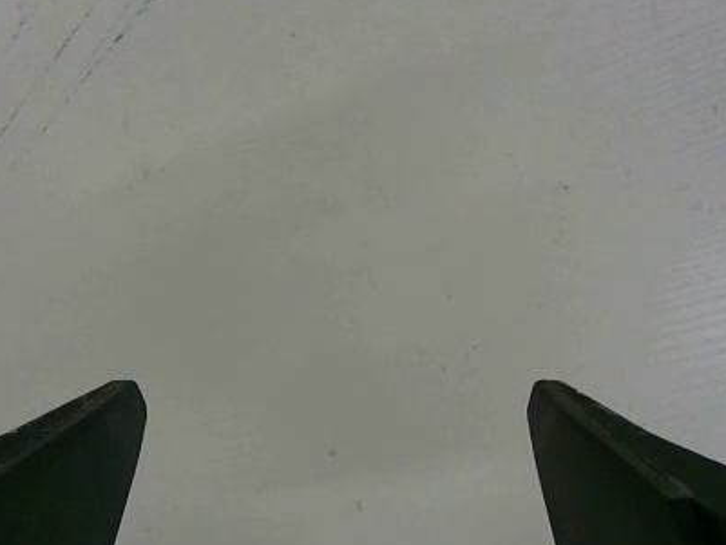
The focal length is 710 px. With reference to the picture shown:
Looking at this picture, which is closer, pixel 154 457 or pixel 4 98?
pixel 154 457

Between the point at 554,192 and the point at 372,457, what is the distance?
0.13 m

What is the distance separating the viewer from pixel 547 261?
0.28m

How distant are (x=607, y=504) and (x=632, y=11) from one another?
25.6 cm

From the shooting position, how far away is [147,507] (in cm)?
31.9

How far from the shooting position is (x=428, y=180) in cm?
31.3

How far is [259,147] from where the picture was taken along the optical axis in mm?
350

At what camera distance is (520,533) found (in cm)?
26.0

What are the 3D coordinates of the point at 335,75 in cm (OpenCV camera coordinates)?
(-1.3, -9.4, 34.5)

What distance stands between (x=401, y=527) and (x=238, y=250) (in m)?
0.15

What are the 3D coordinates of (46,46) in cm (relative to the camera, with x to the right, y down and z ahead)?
(-18.9, -13.5, 42.6)

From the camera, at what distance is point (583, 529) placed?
112 mm

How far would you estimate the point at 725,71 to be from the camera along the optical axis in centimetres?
28.1

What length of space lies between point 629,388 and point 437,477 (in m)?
0.08

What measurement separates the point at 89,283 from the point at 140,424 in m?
0.24

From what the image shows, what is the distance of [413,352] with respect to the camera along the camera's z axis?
0.966 ft

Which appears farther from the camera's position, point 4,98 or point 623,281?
point 4,98

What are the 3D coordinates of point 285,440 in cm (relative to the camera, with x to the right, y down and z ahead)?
(-3.4, 7.4, 30.4)

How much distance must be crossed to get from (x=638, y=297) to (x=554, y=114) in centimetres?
8.5

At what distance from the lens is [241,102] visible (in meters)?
0.36
